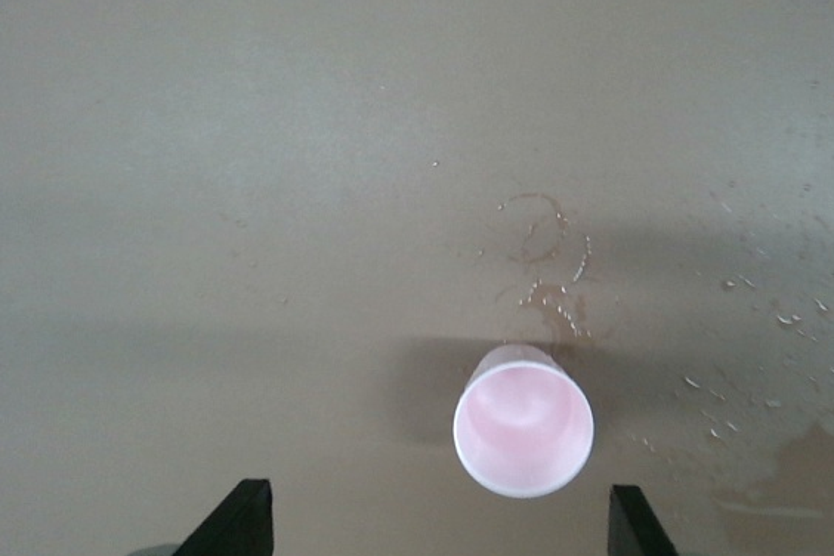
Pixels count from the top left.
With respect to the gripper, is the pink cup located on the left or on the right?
right
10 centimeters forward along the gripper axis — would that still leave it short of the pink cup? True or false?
true
